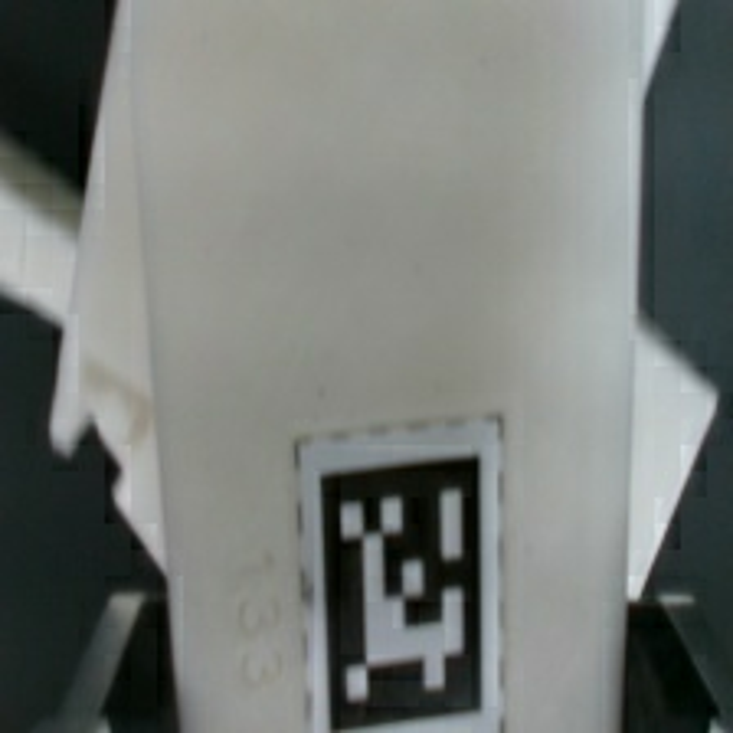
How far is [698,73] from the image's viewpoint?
0.710 feet

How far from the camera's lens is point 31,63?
0.679ft

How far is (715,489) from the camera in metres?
0.252

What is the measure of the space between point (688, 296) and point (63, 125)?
0.271 metres

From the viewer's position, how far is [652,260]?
0.230m

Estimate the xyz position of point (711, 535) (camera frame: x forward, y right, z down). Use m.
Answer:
(0.257, 0.168, 0.049)

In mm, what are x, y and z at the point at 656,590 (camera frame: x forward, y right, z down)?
(263, 144, 66)

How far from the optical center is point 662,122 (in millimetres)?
219

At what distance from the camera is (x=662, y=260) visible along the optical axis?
23.0 cm

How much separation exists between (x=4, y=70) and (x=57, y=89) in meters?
0.021

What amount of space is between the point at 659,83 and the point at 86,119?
0.236 m

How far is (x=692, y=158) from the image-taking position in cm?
22.3

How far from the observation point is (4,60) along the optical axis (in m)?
0.206

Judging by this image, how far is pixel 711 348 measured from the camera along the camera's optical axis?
238mm

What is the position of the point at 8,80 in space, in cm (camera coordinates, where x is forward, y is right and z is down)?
(20.7, -14.6, -6.4)
